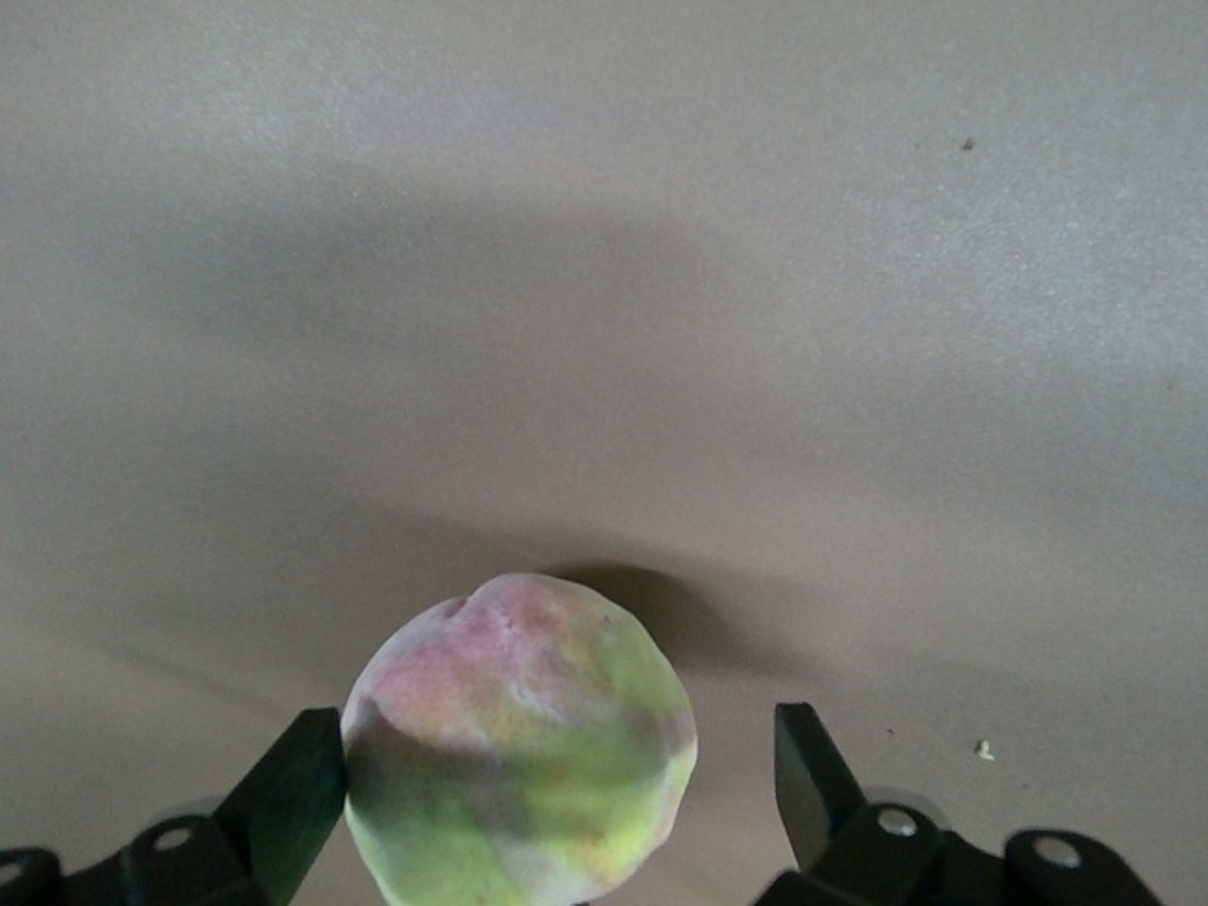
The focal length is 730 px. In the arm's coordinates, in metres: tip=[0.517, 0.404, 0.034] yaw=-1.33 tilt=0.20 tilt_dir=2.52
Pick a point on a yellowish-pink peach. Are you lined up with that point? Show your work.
Yellowish-pink peach: pixel (520, 744)
Spot straight below the gripper: (560, 721)
Offset right in the picture ≈ -0.001 m
Offset up in the picture ≈ 0.016 m (measured parallel to the ground, though from here the point appears below the landing spot)
Picture right, in the arm's axes = (cos(yaw), sin(yaw)) = (cos(-1.33), sin(-1.33)) = (0.238, -0.971)
Picture up, in the arm's axes = (-sin(yaw), cos(yaw)) = (0.971, 0.238)
Move = offset right × picture right + offset up × picture up = -0.001 × (0.238, -0.971) + 0.016 × (0.971, 0.238) = (0.015, 0.005) m
New position = tip + move = (0.517, 0.404) + (0.015, 0.005) = (0.532, 0.409) m
Length of the move = √(0.015² + 0.005²) = 0.016 m
Lined up (within 0.02 m)? 0.016 < 0.02, so yes
